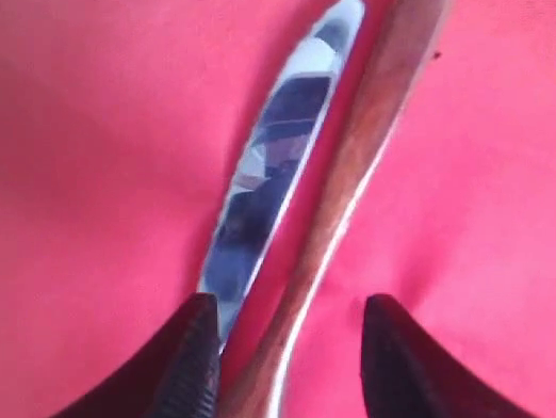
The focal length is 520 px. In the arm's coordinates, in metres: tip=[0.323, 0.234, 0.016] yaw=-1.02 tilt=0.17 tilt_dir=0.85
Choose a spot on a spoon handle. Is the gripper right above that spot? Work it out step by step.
Spoon handle: pixel (364, 132)
Where the gripper would land: (296, 293)
Gap right in the image: about 0.016 m
Gap up in the image: about 0.044 m
Image right, in the arm's axes = (cos(yaw), sin(yaw)) = (cos(-1.02), sin(-1.02)) = (0.523, -0.852)
Image up, in the arm's axes = (-sin(yaw), cos(yaw)) = (0.852, 0.523)
Move = gap right * image right + gap up * image up = 0.016 * (0.523, -0.852) + 0.044 * (0.852, 0.523) = (0.046, 0.009) m
New position = tip + move = (0.323, 0.234) + (0.046, 0.009) = (0.369, 0.243) m
Length of the move = sqrt(0.046^2 + 0.009^2) = 0.047 m
Lined up (within 0.02 m)? 0.047 >= 0.02, so no
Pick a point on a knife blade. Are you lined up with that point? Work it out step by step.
Knife blade: pixel (279, 154)
Where the gripper would land: (296, 293)
Gap right in the image: about -0.006 m
Gap up in the image: about 0.038 m
Image right, in the arm's axes = (cos(yaw), sin(yaw)) = (cos(-1.02), sin(-1.02)) = (0.523, -0.852)
Image up, in the arm's axes = (-sin(yaw), cos(yaw)) = (0.852, 0.523)
Move = gap right * image right + gap up * image up = -0.006 * (0.523, -0.852) + 0.038 * (0.852, 0.523) = (0.029, 0.025) m
New position = tip + move = (0.323, 0.234) + (0.029, 0.025) = (0.352, 0.259) m
Length of the move = sqrt(0.029^2 + 0.025^2) = 0.038 m
Lined up (within 0.02 m)? 0.038 >= 0.02, so no
